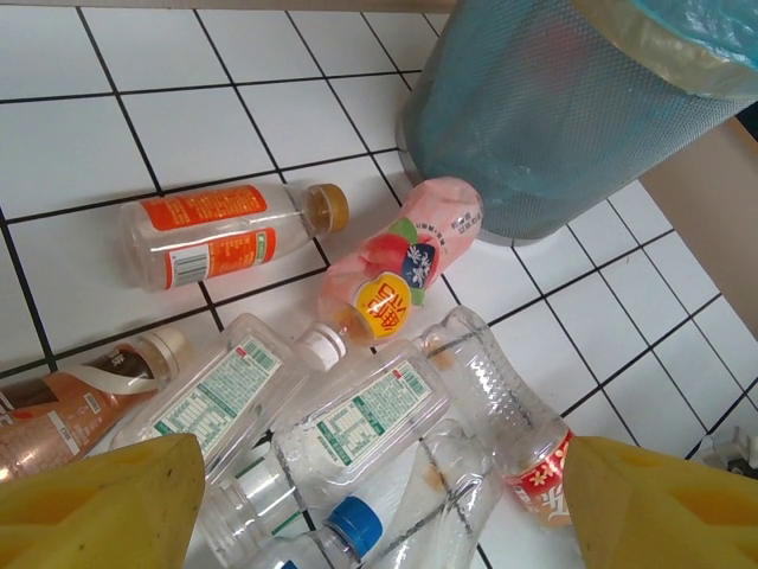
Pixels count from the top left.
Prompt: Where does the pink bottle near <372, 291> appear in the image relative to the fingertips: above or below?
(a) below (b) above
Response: b

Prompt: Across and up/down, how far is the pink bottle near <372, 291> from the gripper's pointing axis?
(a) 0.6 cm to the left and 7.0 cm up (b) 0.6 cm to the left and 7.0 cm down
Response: b

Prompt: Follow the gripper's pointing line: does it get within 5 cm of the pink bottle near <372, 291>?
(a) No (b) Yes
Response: a

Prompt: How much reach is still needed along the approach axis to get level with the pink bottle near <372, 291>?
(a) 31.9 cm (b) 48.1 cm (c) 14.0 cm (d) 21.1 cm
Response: d

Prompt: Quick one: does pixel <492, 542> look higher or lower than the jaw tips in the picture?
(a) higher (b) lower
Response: b

